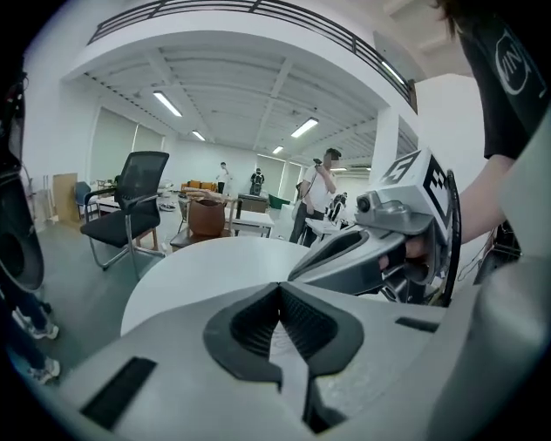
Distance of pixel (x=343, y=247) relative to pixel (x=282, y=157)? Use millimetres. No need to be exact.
It's about 5118 millimeters.
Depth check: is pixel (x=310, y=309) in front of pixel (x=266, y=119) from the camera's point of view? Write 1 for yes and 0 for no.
1
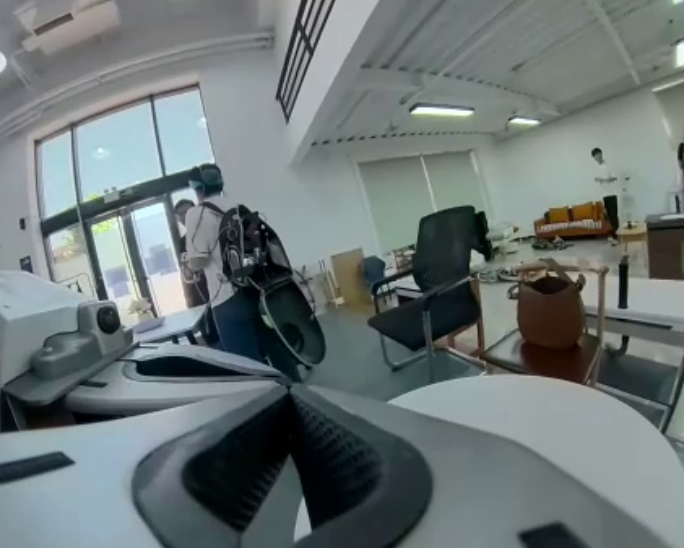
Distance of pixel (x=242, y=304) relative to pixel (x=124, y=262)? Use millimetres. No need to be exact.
It's about 3716 millimeters.
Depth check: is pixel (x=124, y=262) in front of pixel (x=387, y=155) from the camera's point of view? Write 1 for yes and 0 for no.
1
